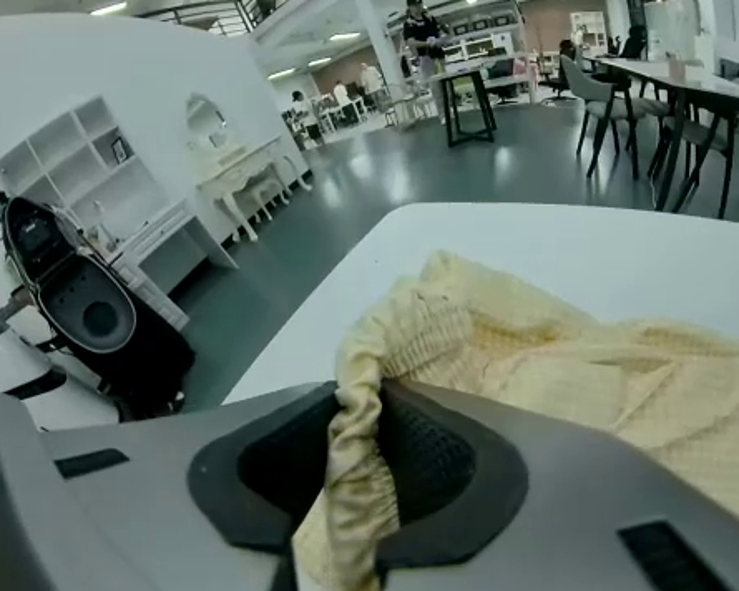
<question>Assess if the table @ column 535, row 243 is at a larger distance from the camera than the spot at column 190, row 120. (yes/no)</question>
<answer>no</answer>
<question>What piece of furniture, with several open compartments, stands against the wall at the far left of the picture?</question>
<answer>A white shelving unit</answer>
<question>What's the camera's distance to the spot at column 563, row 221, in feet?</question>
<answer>Close to 0.8 ft.</answer>
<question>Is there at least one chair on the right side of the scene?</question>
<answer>Yes, there is.</answer>
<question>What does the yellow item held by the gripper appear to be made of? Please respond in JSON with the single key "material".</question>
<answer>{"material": "fabric"}</answer>
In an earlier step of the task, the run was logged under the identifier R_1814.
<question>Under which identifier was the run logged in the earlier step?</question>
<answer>The run was logged under the identifier R_1814.</answer>
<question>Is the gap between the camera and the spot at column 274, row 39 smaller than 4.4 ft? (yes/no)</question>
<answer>no</answer>
